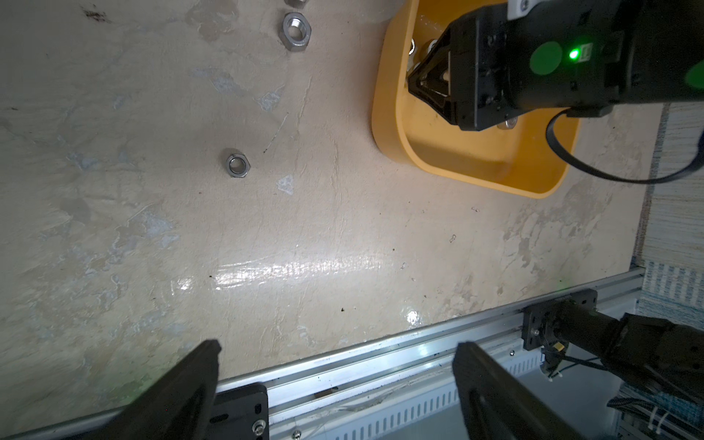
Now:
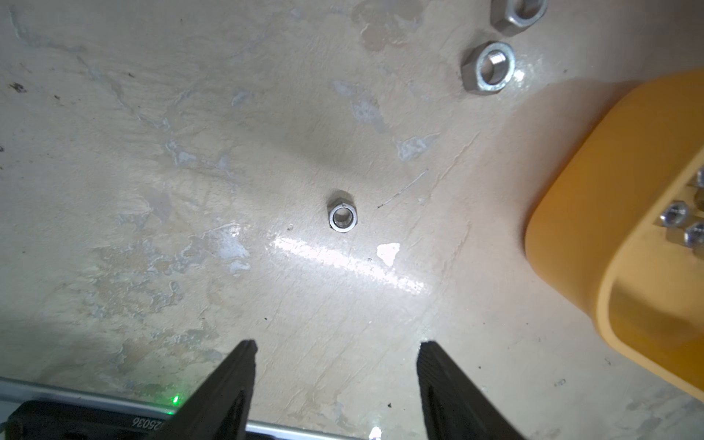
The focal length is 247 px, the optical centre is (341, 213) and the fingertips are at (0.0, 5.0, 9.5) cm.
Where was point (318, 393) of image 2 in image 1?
[281, 324]
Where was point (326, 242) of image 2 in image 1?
[235, 193]
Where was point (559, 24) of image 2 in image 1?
out of view
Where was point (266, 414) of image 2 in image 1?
[244, 364]
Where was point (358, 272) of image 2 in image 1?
[270, 208]
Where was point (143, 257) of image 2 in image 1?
[78, 262]
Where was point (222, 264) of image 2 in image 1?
[154, 243]
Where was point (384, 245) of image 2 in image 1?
[281, 179]
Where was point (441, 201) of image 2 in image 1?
[308, 132]
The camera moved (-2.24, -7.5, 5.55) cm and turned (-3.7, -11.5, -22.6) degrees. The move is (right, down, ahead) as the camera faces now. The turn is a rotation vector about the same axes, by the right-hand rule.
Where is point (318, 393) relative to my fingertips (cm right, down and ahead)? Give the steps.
Match in image 1: (281, 324)
Lens distortion: small
With the camera's turn undone = (281, 324) rotated by (3.7, 11.5, 22.6) degrees = (299, 282)
Disparity in y = 282 - 393 = -111 px
Pixels from centre = 282 - 213 = 69 px
Depth = (focal length * move down - pixels from centre * move ahead) / disparity = (247 * (-7.5) - 69 * 5.55) / (-111) = (-1852.5 - 382.95) / (-111) = -2235.45 / (-111) = 20.1 cm
Right of the camera: about -1.9 cm
Down from the camera: about 13.7 cm
Offset = (right, down, depth) - fingertips = (-1.9, 13.7, 20.1) - (0.0, 5.0, 9.5) = (-1.9, 8.7, 10.6) cm
Between the fingers? no
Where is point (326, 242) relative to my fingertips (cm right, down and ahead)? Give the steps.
Match in image 1: (235, 193)
Lens distortion: small
With the camera's turn undone = (235, 193) rotated by (3.7, 11.5, 22.6) degrees = (305, 151)
Disparity in y = 151 - 242 = -91 px
Pixels from centre = 151 - 213 = -62 px
Depth = (focal length * move down - pixels from centre * move ahead) / disparity = (247 * (-7.5) - (-62) * 5.55) / (-91) = (-1852.5 - (-344.1)) / (-91) = -1508.4 / (-91) = 16.6 cm
Right of the camera = (x - centre x) * depth / focal length = (326 - 341) * 16.6 / 247 = -1.0 cm
Down from the camera = (y - centre y) * depth / focal length = (242 - 213) * 16.6 / 247 = 1.9 cm
Offset = (right, down, depth) - fingertips = (-1.0, 1.9, 16.6) - (0.0, 5.0, 9.5) = (-1.0, -3.1, 7.1) cm
Between the fingers? no
